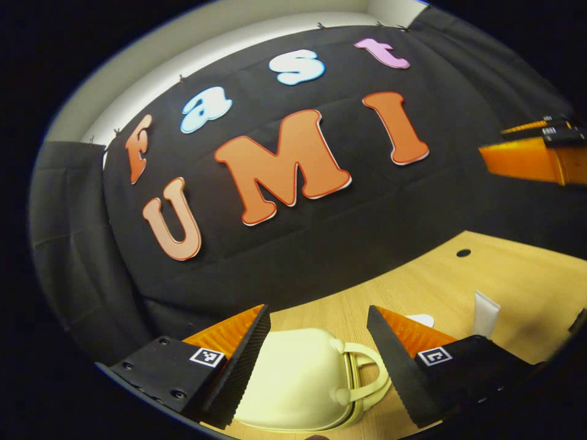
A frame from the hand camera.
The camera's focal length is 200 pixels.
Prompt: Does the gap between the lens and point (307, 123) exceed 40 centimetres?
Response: Yes

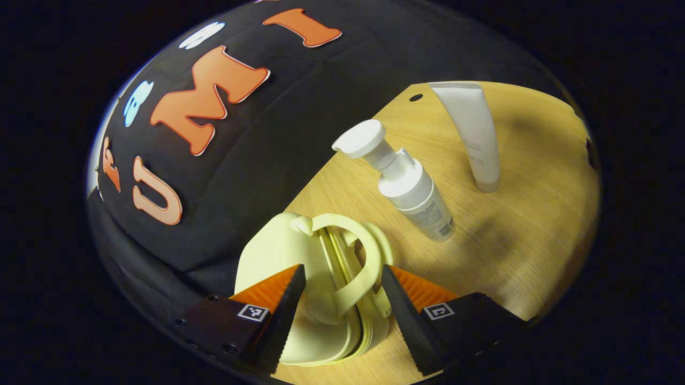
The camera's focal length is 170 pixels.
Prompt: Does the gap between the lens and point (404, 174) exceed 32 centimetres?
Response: No

